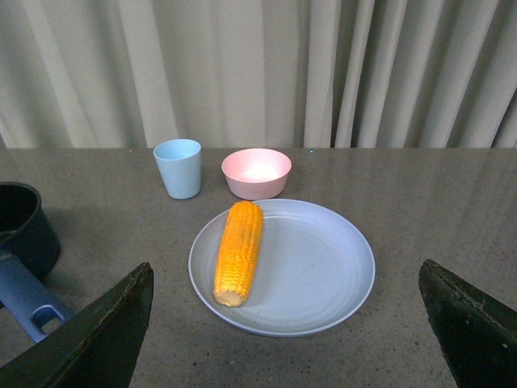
To widen the gap between the pot handle and the corn by moving only the pot handle, should it be shoved right or left in the image? -> left
Panning which way, left or right, would be a mistake if you want the pot handle centred in the shot? -> right
